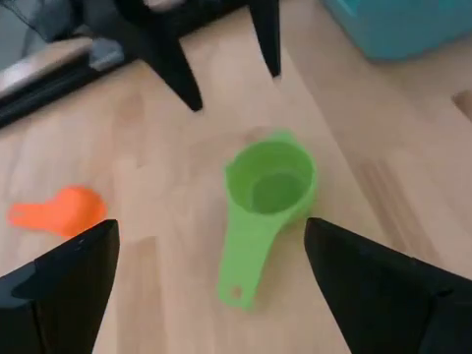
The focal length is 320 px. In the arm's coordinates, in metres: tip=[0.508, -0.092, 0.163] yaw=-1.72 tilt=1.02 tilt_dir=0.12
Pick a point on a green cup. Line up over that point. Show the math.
Green cup: at (270, 171)
Spot straight below the gripper: (292, 322)
Gap right in the picture ≈ 0.007 m, ignoring height (the point only appears left of the landing spot because of the viewpoint)
Gap up in the picture ≈ 0.105 m
Picture right, in the arm's axes = (cos(yaw), sin(yaw)) = (cos(-1.72), sin(-1.72)) = (-0.149, -0.989)
Picture up, in the arm's axes = (-sin(yaw), cos(yaw)) = (0.989, -0.149)
Move = gap right * picture right + gap up * picture up = 0.007 * (-0.149, -0.989) + 0.105 * (0.989, -0.149) = (0.103, -0.023) m
Target = tip + move = (0.508, -0.092) + (0.103, -0.023) = (0.611, -0.115) m
Distance to move = sqrt(0.103^2 + (-0.023)^2) = 0.106 m
Already lined up (within 0.02 m)? 0.106 >= 0.02, so no
